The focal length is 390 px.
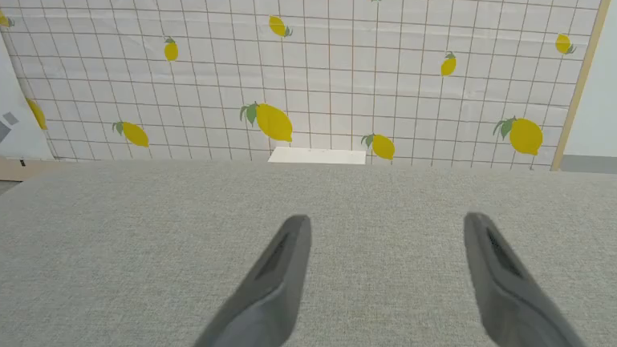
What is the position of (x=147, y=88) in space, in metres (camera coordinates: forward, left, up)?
(0.942, 0.351, 0.187)

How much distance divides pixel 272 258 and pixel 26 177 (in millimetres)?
1240

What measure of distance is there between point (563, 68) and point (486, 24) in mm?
194

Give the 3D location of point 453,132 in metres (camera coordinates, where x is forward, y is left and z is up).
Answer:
(0.868, -0.331, 0.097)

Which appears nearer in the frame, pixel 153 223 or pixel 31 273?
pixel 31 273

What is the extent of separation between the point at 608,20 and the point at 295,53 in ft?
2.41

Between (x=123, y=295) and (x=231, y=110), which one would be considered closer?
(x=123, y=295)

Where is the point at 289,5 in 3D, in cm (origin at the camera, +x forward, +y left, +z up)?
(80.3, 3.5, 33.0)

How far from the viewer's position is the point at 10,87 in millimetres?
996

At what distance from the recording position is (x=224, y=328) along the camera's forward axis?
0.239 ft

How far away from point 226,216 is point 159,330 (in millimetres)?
113

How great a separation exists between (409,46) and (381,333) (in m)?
0.70

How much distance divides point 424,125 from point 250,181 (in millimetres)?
594

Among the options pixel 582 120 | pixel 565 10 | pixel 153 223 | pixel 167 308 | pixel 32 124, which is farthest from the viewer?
pixel 32 124

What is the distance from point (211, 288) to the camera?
25.7 centimetres

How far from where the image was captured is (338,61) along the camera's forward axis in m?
0.84

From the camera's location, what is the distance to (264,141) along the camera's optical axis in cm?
95.8

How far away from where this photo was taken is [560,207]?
12.46 inches

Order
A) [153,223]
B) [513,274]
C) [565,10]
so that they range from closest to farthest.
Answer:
1. [513,274]
2. [153,223]
3. [565,10]

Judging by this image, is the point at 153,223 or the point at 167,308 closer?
the point at 167,308

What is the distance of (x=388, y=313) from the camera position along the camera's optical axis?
8.81 inches

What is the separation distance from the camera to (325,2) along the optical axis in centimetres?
78.8

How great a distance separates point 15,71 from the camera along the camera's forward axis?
0.97 meters
